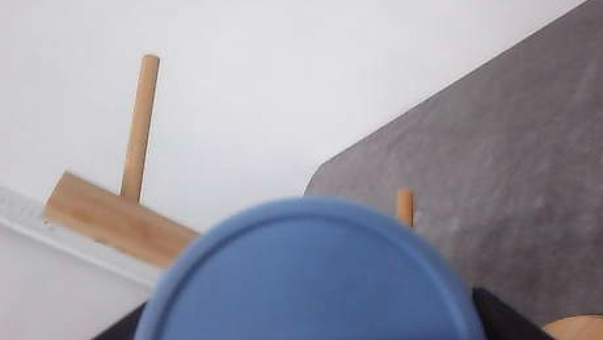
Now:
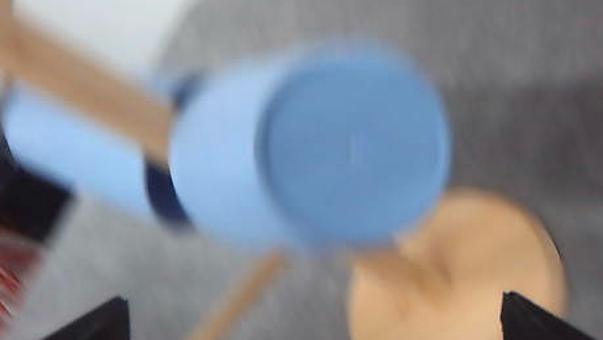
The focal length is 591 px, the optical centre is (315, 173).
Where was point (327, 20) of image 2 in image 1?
[422, 166]
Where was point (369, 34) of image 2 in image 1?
[459, 172]
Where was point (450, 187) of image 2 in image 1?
[553, 306]
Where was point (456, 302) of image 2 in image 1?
out of view
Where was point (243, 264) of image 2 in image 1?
out of view
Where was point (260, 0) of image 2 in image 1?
[365, 158]
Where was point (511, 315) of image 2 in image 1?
on the gripper
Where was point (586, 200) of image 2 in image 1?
out of view
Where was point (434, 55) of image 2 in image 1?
[519, 181]
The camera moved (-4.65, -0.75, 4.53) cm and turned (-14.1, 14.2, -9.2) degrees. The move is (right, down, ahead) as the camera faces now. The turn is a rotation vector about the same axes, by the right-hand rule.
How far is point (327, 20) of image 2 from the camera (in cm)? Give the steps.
Same point in image 1: (422, 166)
Lens distortion: small
Corrected for the turn = (422, 166) rotated by (14.1, -14.2, 9.2) degrees = (287, 24)
Shift in x = 287 - 327 = -40 px
Pixels from centre = 287 - 315 = -28 px
Depth = (focal length · move right - pixels from centre · move ahead) / shift = (591 · (-4.65) - (-28) · 4.53) / (-40) = (-2748.15 - (-126.84)) / (-40) = -2621.31 / (-40) = 65.5 cm
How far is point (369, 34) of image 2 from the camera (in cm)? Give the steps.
Same point in image 1: (459, 172)
Lens distortion: small
Corrected for the turn = (459, 172) rotated by (14.1, -14.2, 9.2) degrees = (322, 37)
Shift in x = 322 - 369 = -47 px
Pixels from centre = 322 - 315 = 7 px
Depth = (focal length · move right - pixels from centre · move ahead) / shift = (591 · (-4.65) - 7 · 4.53) / (-47) = (-2748.15 - 31.71) / (-47) = -2779.86 / (-47) = 59.1 cm
